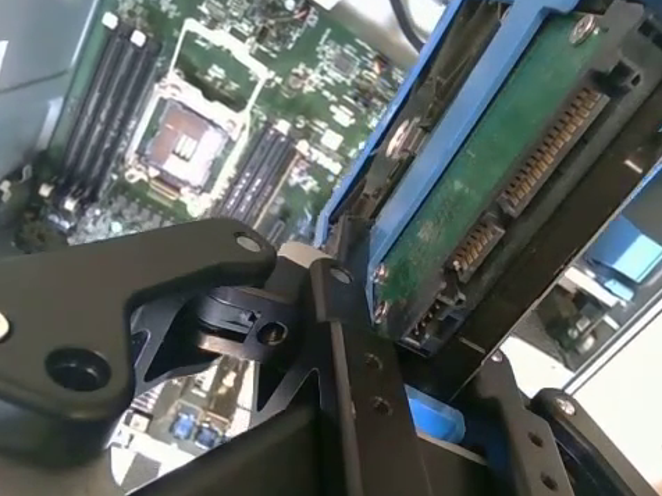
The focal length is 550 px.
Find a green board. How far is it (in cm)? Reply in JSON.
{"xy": [537, 86], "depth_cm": 10.4}
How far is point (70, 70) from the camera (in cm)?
41.3
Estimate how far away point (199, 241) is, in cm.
10.2
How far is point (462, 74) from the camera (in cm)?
14.0
